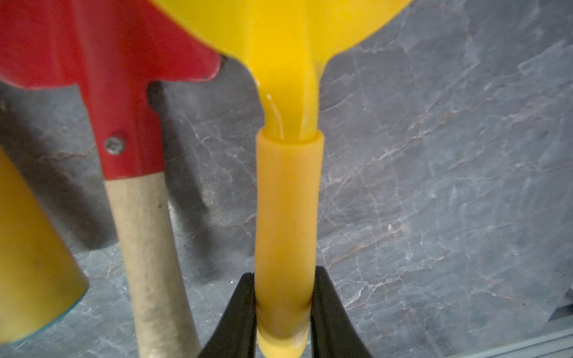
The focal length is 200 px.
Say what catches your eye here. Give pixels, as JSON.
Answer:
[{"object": "yellow shovel", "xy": [286, 201]}]

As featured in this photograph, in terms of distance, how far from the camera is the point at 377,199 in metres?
0.11

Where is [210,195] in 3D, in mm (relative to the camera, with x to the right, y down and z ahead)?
(-34, 10, 94)

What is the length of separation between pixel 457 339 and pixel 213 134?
0.868 ft

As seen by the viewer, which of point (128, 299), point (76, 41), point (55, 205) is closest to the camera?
point (76, 41)

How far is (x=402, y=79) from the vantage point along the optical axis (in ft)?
0.28

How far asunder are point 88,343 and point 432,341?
26.0 cm

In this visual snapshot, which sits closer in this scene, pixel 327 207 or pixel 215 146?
pixel 215 146

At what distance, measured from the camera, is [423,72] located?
85 millimetres

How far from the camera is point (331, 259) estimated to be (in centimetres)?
12.1

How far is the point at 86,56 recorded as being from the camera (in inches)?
2.47

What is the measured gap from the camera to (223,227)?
102 mm

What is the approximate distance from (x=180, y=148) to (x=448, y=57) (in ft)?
0.39

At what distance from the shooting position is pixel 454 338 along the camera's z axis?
0.18 meters

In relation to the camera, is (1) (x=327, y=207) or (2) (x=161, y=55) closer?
(2) (x=161, y=55)

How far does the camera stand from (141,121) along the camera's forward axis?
68 mm

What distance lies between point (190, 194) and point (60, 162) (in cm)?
5.0

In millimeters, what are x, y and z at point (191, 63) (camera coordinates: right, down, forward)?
(-32, -36, 70)
